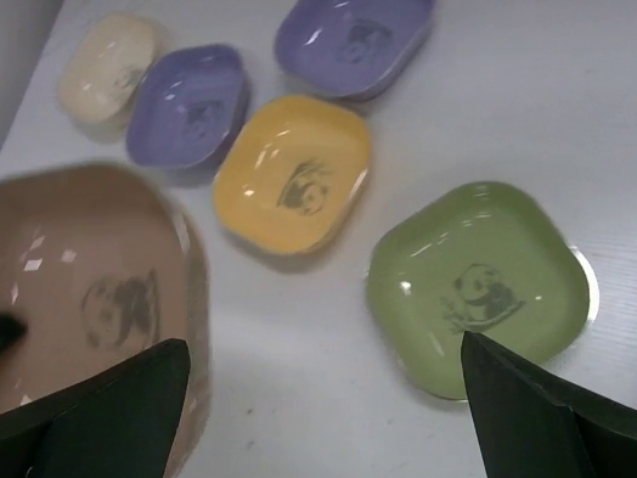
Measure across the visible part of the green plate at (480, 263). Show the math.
True span ≈ 14.5 cm
Opposite edges: (387, 340), (563, 238)
Span in the image = √((563 − 387)² + (340 − 238)²) = 203 px
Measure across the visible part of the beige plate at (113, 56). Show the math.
True span ≈ 14.7 cm
Opposite edges: (75, 119), (138, 18)
Span in the image = √((138 − 75)² + (119 − 18)²) = 119 px
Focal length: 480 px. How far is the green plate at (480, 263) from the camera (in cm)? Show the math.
Distance = focal length × true span ÷ span in the image = 480 × 14.5 ÷ 203 = 34.3 cm
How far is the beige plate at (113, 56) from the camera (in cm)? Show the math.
Distance = focal length × true span ÷ span in the image = 480 × 14.7 ÷ 119 = 59.3 cm
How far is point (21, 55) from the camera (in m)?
0.725
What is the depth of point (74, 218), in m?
0.233
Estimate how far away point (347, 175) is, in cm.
43.3
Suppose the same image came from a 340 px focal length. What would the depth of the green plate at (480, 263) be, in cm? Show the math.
Distance = focal length × true span ÷ span in the image = 340 × 14.5 ÷ 203 = 24.3 cm
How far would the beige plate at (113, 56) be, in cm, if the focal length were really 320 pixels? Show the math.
Distance = focal length × true span ÷ span in the image = 320 × 14.7 ÷ 119 = 39.5 cm
